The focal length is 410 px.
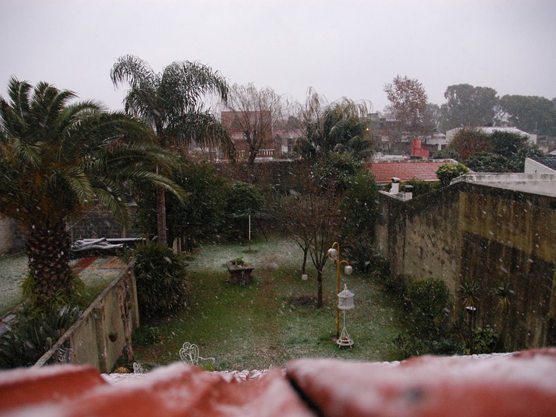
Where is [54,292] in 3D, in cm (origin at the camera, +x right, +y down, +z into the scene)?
(-451, 169, 817)

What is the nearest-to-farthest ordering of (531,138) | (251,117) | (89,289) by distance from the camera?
1. (89,289)
2. (251,117)
3. (531,138)

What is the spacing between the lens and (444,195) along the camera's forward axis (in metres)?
10.3

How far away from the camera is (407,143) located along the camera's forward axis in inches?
1720

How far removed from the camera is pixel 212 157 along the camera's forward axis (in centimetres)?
2344

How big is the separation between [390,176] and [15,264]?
57.1ft

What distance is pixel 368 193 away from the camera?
1536 centimetres

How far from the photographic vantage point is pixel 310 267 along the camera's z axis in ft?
51.2

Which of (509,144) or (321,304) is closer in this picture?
(321,304)

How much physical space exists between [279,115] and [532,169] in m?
16.6

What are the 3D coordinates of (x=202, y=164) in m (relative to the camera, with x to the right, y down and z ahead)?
(-2.73, -1.59, 14.74)

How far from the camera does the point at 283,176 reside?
81.0 feet

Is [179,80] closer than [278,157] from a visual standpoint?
Yes

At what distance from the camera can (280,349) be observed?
925cm

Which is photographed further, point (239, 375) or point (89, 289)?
point (89, 289)

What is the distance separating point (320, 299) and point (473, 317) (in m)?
4.34

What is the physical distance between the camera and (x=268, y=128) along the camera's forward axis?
27.1 meters

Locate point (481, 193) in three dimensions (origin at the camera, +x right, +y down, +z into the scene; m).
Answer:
(4.22, -0.31, 8.63)

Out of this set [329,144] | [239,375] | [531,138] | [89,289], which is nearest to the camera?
[239,375]

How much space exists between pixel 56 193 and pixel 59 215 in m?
0.65

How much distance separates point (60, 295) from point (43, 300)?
1.09 feet

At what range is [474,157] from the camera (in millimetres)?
26188

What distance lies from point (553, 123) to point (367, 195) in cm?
4592
